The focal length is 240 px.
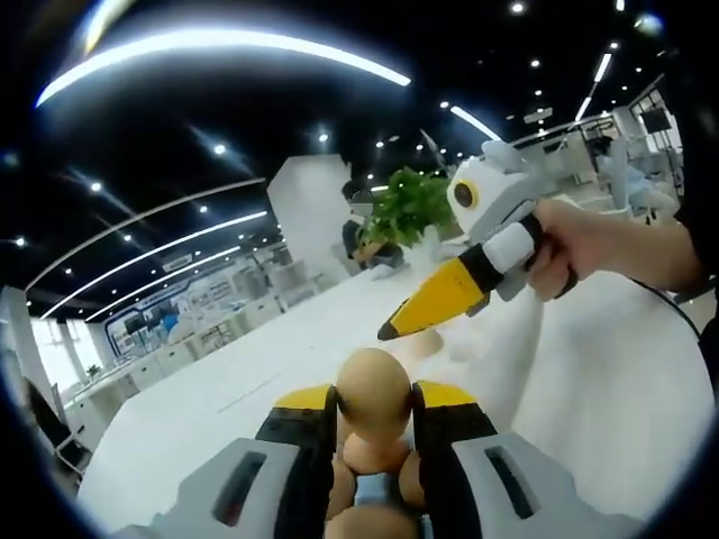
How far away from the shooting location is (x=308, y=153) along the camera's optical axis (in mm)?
3606

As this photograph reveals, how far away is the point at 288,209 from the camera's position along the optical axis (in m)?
3.626

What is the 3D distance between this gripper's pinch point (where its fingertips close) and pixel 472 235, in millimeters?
156

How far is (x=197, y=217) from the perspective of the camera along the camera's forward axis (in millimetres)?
3647

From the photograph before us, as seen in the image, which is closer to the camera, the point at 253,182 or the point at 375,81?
the point at 375,81

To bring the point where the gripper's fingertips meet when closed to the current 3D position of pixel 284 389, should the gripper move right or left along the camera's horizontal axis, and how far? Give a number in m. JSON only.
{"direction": "left", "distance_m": 0.129}

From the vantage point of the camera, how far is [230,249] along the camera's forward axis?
15.163 feet

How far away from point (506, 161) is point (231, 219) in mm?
5085

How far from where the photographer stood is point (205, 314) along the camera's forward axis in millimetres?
2548

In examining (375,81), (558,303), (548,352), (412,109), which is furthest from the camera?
(412,109)

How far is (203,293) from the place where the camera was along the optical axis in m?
4.289

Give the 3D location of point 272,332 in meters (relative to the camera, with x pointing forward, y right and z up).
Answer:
(0.733, -0.323, -0.199)

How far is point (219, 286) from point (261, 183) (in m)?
2.415

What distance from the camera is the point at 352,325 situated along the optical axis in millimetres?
517

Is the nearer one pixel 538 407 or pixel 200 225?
pixel 538 407

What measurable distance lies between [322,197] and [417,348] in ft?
11.570

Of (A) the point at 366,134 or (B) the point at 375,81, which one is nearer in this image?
(B) the point at 375,81

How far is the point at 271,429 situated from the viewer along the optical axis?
6.6 centimetres

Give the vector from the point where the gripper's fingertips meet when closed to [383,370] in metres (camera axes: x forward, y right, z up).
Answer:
(-0.025, 0.009, 0.008)

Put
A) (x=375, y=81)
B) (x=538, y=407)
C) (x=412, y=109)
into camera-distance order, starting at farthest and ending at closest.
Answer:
(x=412, y=109) → (x=375, y=81) → (x=538, y=407)

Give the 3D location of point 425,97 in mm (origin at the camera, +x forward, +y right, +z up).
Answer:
(2993, 904, 2846)

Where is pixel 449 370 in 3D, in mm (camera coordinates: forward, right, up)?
(183, 69, -82)

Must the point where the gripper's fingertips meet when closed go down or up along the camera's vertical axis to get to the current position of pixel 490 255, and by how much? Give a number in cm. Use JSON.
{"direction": "up", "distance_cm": 6.1}

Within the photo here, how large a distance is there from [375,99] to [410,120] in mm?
1004

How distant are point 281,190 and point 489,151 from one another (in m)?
3.943

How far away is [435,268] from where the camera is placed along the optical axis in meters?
0.712

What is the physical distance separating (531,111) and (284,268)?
6226mm
